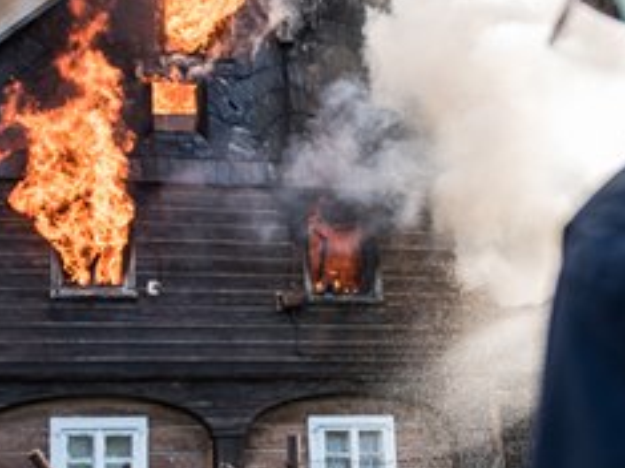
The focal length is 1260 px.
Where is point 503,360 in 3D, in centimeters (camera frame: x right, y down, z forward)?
(256, 169, 1686)

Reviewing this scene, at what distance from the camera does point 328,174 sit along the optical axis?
16.7 meters

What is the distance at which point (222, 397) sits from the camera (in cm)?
1603

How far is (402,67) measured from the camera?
15855 millimetres

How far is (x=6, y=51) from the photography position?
16273 millimetres

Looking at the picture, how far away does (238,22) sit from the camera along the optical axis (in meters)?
17.0

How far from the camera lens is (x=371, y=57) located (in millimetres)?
16515

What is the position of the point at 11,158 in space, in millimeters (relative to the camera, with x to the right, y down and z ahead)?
(-3748, -951, 15970)

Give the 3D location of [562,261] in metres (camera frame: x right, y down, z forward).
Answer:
(0.22, 0.03, 1.13)

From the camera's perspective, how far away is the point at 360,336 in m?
16.6

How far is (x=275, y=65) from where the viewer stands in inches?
670

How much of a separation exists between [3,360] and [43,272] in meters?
1.17

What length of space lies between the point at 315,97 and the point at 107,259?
3.47 metres

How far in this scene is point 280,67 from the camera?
56.0 ft

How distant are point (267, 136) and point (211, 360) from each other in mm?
3062

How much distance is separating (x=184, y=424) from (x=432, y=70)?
534cm

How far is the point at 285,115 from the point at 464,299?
3436 mm

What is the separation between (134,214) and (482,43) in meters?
4.97
